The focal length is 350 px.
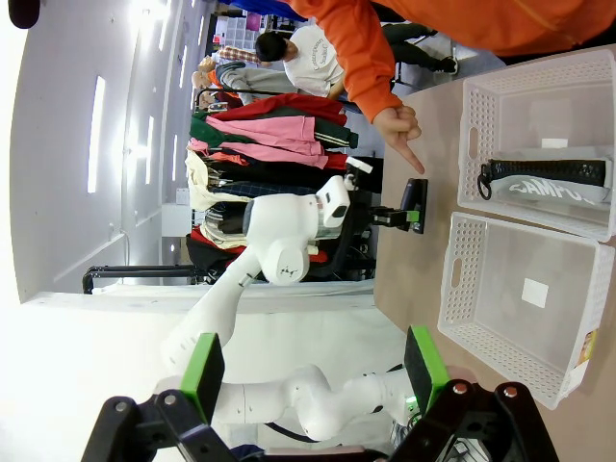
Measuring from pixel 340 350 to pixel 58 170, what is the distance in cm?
243.5

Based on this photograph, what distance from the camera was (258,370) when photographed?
6.259ft

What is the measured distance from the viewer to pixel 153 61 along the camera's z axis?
4.036 m

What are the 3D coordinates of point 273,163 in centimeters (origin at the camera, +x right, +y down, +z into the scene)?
(-19.0, -39.2, 184.3)

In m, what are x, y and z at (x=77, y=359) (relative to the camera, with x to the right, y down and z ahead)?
(-1.353, 0.720, 1.637)

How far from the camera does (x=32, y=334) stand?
154.8cm

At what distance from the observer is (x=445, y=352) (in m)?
0.668

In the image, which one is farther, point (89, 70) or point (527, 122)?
point (89, 70)

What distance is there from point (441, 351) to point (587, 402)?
37.6 cm

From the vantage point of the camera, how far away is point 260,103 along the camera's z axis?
178.8cm

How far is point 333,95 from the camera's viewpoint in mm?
2006

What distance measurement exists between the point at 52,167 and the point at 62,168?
15.5 centimetres

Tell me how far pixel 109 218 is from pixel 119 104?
1.278m

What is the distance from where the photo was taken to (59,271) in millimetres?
2235

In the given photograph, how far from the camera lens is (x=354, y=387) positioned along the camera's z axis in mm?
889

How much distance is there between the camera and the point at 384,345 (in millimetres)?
2099

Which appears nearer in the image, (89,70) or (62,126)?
(62,126)

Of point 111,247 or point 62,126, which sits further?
point 111,247

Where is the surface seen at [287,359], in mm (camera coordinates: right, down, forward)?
(-128, 715, 1944)

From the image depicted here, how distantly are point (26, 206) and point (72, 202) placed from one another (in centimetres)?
71.5

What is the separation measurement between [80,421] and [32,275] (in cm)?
101.4

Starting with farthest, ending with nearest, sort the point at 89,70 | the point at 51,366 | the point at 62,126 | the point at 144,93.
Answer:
1. the point at 144,93
2. the point at 89,70
3. the point at 62,126
4. the point at 51,366

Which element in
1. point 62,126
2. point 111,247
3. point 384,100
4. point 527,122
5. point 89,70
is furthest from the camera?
point 111,247
